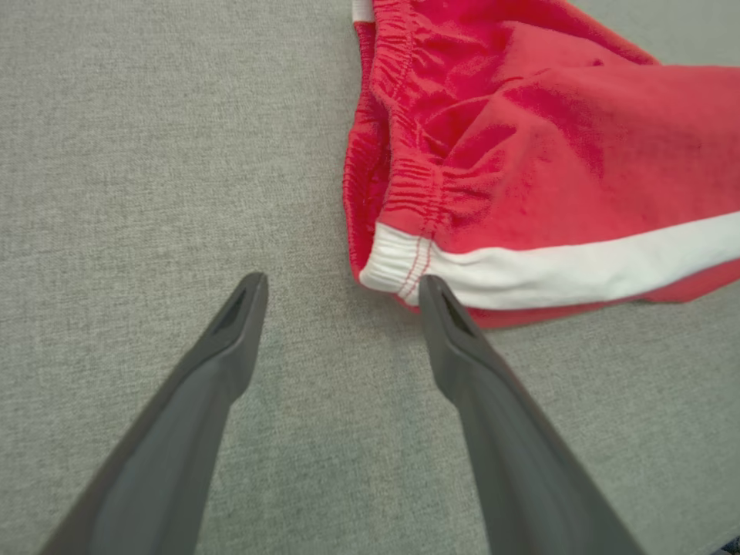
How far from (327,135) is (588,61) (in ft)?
0.41

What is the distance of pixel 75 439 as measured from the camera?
114 millimetres

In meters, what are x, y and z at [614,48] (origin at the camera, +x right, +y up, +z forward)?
(0.125, 0.118, 0.195)

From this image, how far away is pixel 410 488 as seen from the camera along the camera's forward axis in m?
0.14

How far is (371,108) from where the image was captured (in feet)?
0.57

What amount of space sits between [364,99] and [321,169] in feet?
0.14

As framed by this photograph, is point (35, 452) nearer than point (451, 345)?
No

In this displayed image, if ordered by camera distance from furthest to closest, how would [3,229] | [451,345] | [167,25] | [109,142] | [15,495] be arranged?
[167,25], [109,142], [3,229], [15,495], [451,345]

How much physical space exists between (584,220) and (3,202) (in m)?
0.22

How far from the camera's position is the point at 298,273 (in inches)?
5.99

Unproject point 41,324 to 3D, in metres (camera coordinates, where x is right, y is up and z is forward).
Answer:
(-0.117, -0.017, 0.120)

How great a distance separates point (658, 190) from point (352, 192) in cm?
11.4

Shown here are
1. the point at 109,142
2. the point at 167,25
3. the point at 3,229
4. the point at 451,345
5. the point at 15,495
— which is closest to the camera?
the point at 451,345

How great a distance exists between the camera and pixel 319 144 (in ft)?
0.58

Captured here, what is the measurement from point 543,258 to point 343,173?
9.5cm

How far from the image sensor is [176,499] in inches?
2.30

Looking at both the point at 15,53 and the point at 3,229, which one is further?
the point at 15,53

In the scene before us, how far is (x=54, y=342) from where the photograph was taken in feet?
0.39

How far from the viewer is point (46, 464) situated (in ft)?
0.36

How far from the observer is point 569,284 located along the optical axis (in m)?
0.13

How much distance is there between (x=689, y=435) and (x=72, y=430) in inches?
10.16

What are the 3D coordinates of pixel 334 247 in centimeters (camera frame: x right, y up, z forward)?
(-1.6, 1.3, 16.1)

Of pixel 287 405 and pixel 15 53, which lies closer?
pixel 287 405
